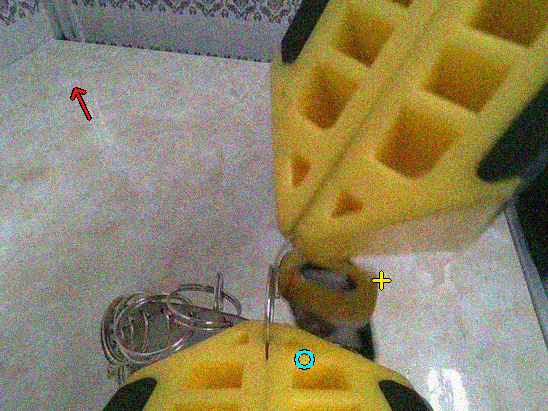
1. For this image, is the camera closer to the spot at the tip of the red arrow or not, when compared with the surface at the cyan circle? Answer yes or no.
no
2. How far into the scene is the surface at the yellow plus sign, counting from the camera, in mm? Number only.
294
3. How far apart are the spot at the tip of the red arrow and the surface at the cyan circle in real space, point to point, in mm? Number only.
563
